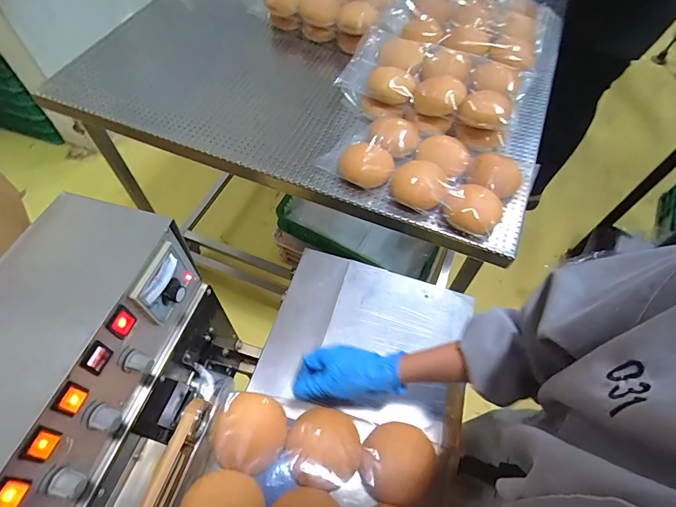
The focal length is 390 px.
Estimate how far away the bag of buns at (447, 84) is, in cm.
82.8
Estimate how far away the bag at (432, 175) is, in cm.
74.0
